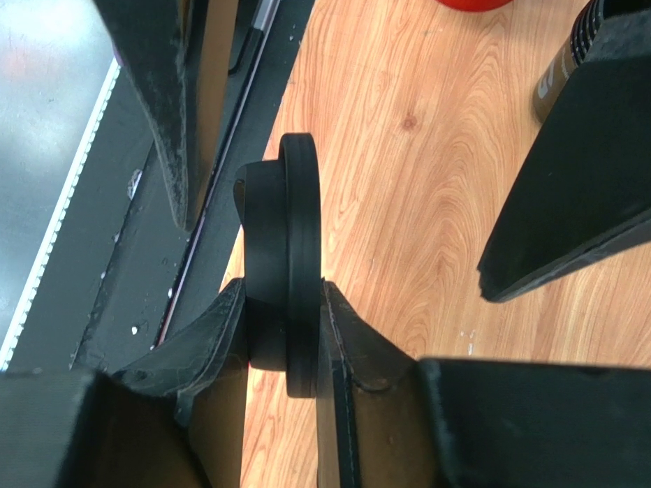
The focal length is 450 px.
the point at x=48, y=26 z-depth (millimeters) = 413
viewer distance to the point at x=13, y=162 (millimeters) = 391
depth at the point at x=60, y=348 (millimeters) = 365
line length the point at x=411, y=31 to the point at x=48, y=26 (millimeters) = 351
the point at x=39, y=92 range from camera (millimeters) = 402
